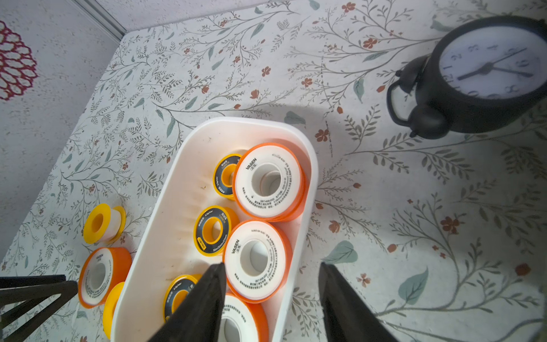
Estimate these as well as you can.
<question>In this image, is the spot at pixel (492,313) over 7 cm away from the camera?</question>
<answer>Yes.</answer>
<question>the depth at the spot at pixel (477,156)?</question>
<answer>17.5 cm.</answer>
<question>Distance of the spot at pixel (414,275) relative to the spot at pixel (489,113)?</question>
<answer>14.3 cm.</answer>
<question>Tell me if the spot at pixel (489,113) is beyond 7 cm from the camera.</question>
<answer>Yes.</answer>
